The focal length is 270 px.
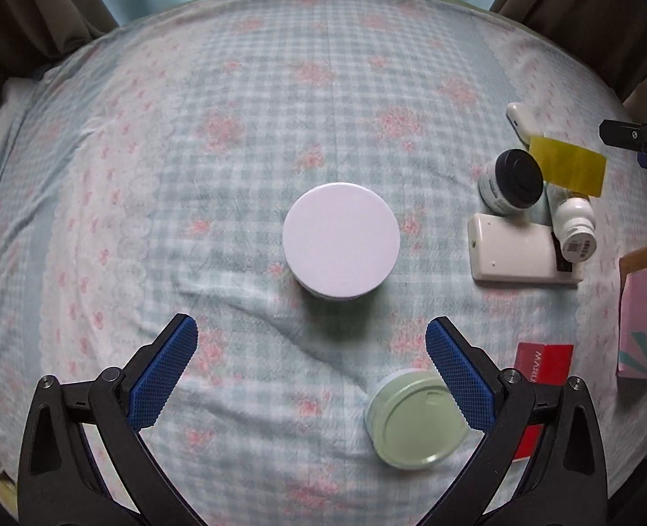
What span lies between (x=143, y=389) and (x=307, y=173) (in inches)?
7.64

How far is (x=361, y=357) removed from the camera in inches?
7.17

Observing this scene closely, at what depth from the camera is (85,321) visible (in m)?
0.167

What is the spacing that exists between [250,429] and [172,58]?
416 mm

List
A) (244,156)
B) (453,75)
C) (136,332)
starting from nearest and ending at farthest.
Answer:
(136,332) < (244,156) < (453,75)

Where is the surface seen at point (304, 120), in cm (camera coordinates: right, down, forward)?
(-1.6, -12.8, 22.2)

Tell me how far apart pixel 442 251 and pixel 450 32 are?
0.381 metres

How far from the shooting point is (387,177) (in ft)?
0.701

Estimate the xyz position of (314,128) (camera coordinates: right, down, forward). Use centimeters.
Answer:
(-0.7, -11.9, 22.0)

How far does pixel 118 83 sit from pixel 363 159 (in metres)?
0.344

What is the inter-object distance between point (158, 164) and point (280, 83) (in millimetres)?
146

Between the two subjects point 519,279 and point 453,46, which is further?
point 453,46

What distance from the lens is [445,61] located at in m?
0.260

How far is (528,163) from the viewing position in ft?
0.590

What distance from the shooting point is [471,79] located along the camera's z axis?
0.256 metres

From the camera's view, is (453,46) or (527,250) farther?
(453,46)

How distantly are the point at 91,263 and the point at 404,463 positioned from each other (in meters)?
0.295

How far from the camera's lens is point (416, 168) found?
0.217 m

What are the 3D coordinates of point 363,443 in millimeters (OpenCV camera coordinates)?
(30, 131, 165)

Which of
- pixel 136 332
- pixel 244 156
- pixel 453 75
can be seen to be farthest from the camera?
pixel 453 75

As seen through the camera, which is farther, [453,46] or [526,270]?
[453,46]

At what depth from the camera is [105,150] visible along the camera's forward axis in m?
0.204

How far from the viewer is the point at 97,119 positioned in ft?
0.690
